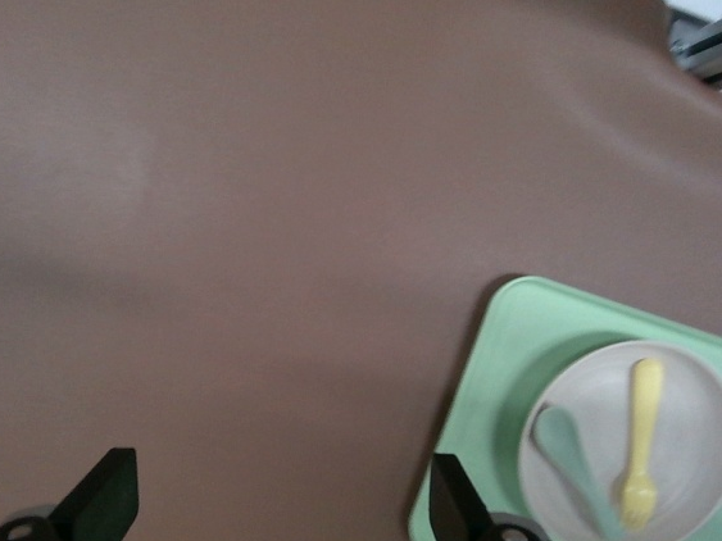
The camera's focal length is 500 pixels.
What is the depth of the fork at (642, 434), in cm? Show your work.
Actual span ≈ 14.9 cm
Endpoints: (637, 530), (646, 358)
Span in the image = √((646 - 637)² + (530 - 358)²) = 172 px
Depth = focal length × actual span / span in the image = 500 × 14.9 / 172 = 43.3 cm
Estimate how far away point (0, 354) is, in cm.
39.7
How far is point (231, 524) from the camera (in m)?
0.428
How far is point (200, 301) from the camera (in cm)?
40.4
